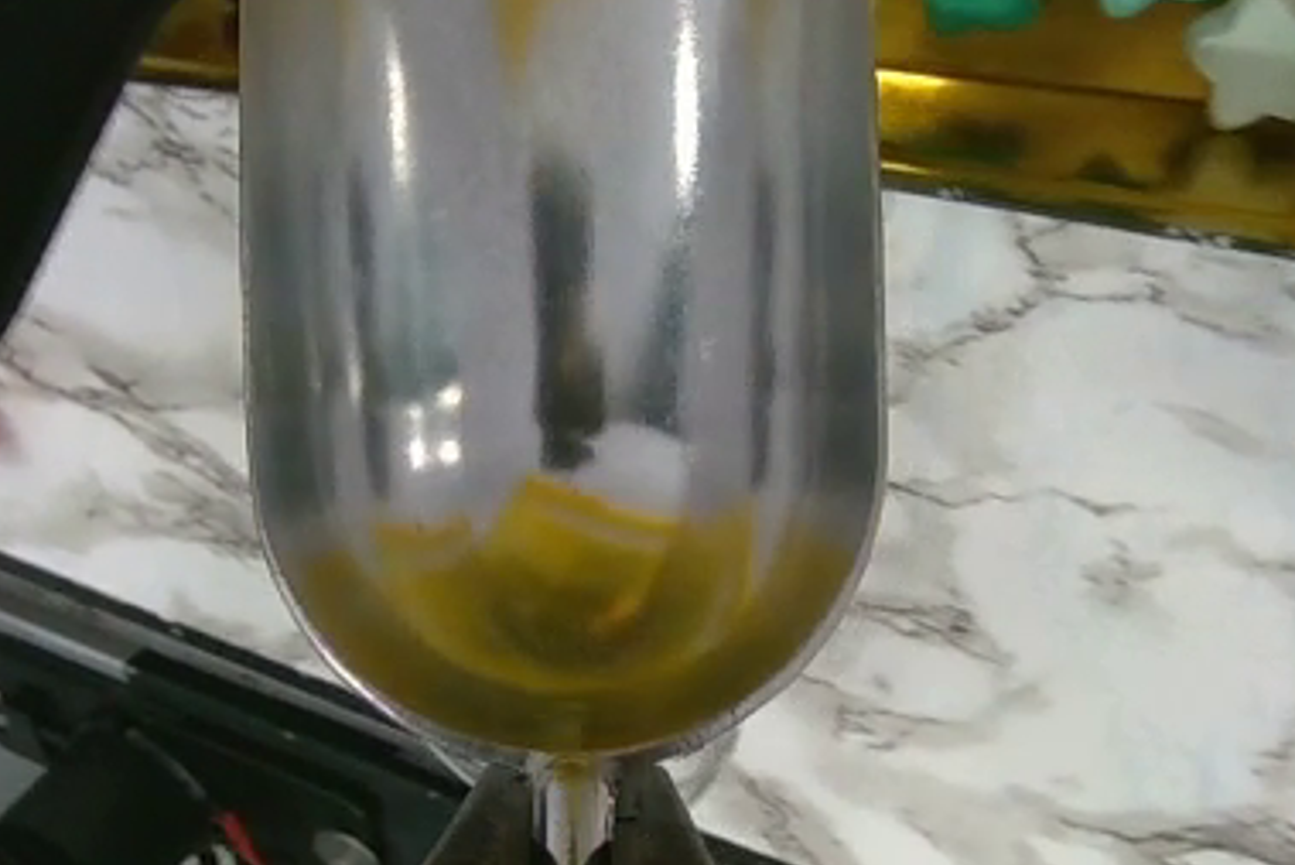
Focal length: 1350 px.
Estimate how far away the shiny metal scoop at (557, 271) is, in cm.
11.8
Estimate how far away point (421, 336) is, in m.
0.112
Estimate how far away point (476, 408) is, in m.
0.113
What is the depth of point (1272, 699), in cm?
28.8
